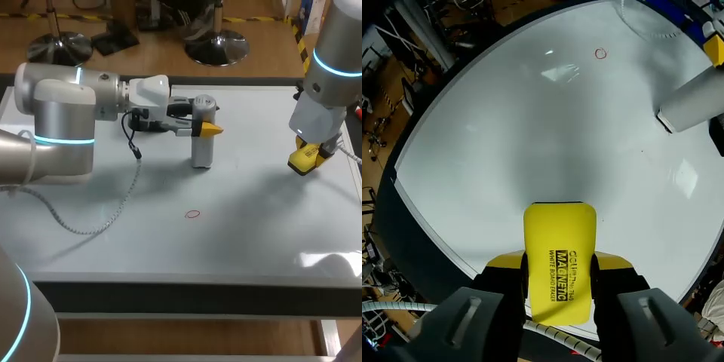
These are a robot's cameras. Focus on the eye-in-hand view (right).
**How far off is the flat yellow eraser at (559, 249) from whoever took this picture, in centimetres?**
9.3 centimetres

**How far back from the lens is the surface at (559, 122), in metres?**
0.181 metres

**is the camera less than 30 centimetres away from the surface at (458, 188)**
yes

